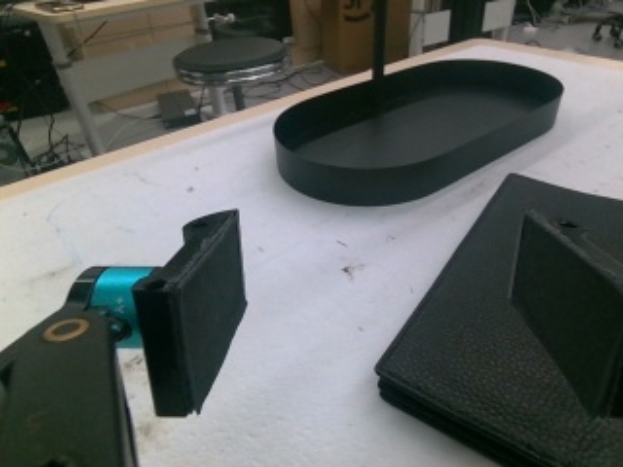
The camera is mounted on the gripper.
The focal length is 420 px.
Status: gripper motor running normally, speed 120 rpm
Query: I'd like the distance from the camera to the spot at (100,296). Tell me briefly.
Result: About 0.082 meters from the camera.
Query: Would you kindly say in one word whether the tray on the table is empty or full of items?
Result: Empty
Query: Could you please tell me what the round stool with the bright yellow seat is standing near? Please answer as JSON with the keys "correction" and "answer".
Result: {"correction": "The stool's seat is dark, not bright yellow.", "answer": "It is near a cardboard box in the background."}
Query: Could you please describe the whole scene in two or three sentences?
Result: A robot gripper with two dark, flat jaws is held over a scuffed white tabletop. A black leather-like item lies on the right, and a black oval tray with a raised rim stands further back. Behind the table are a round stool, a cardboard box and cables in what looks like a lab or workshop.
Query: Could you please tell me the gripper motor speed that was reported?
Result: It is 120 rpm.
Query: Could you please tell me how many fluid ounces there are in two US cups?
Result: Two US cups contain 16 US fluid ounces.
